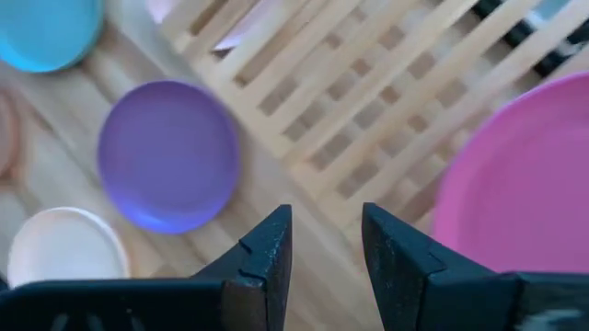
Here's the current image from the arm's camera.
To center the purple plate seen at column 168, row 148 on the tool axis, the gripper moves 191 mm to the left and 64 mm down.
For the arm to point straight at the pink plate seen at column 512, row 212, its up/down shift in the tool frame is 40 mm down.
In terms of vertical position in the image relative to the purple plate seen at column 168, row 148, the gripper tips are further down.
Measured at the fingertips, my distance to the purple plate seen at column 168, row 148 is 356 mm.
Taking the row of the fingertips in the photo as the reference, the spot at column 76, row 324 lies below it.
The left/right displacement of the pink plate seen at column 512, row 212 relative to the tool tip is 127 mm to the right.
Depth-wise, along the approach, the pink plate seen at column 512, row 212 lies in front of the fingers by 74 mm.
